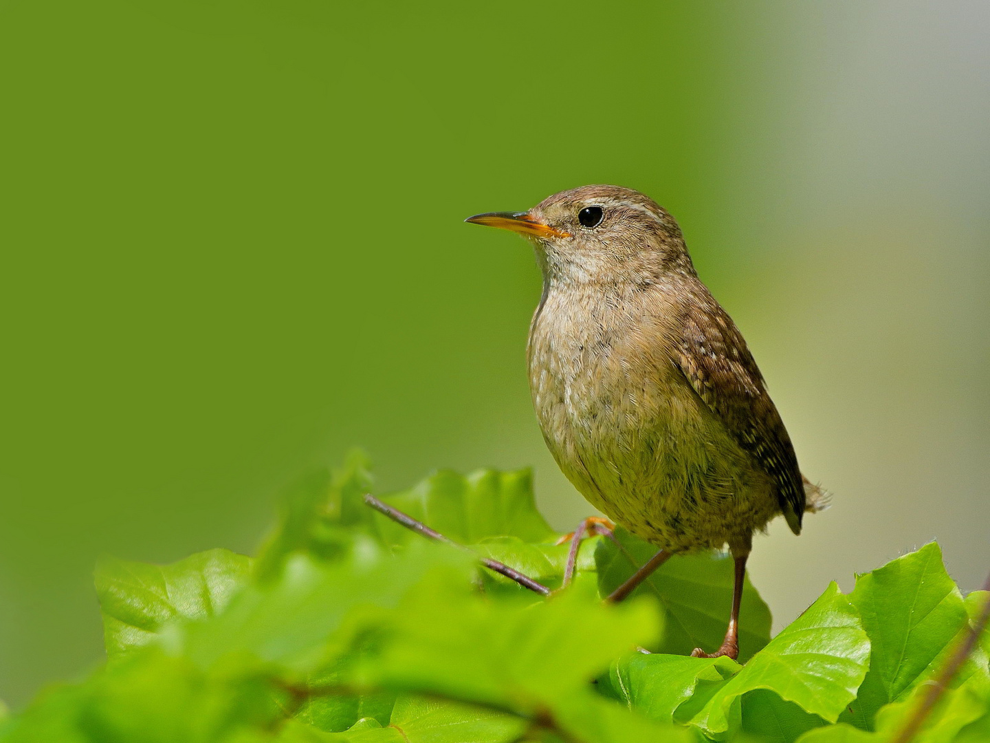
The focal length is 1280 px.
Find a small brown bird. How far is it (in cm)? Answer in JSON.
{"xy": [652, 384], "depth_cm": 20.1}
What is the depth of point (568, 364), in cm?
20.7
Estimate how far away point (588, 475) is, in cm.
20.3
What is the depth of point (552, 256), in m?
0.234
